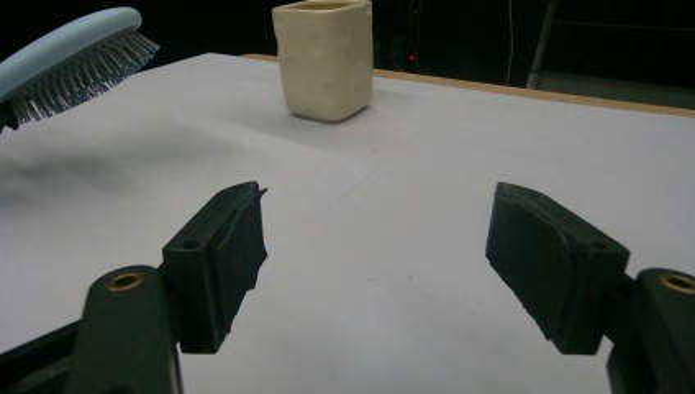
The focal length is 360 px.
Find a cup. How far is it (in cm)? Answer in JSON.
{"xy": [322, 28], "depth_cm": 31.6}
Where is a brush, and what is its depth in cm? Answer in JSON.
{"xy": [95, 51], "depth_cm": 24.1}
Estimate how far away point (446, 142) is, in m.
0.325
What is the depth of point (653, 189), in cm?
24.9
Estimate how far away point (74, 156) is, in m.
0.338
